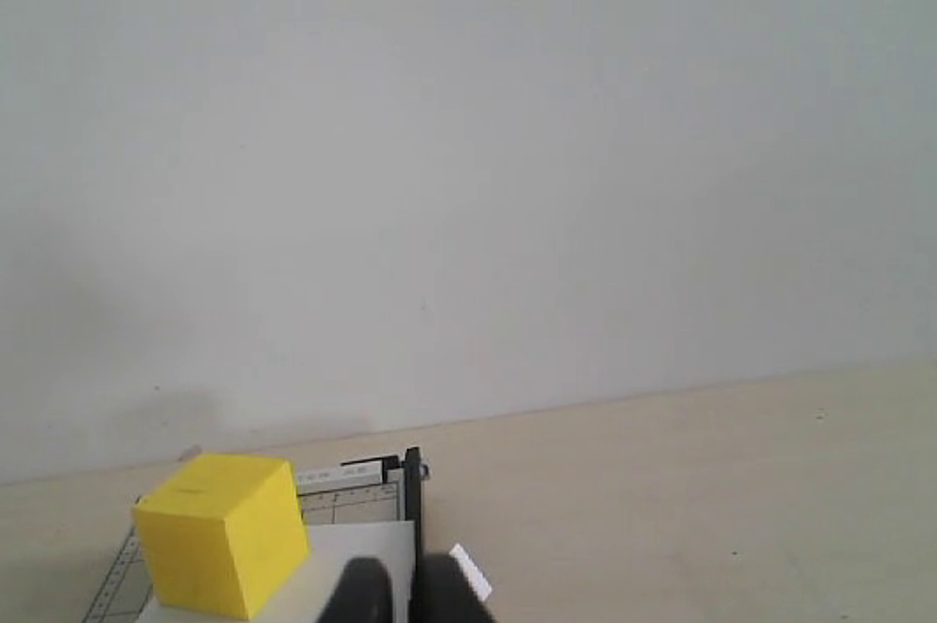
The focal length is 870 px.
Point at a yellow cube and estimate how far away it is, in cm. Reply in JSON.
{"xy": [221, 528], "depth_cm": 42.5}
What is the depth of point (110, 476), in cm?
72.6
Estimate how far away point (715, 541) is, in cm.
51.0
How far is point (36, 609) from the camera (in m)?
0.555
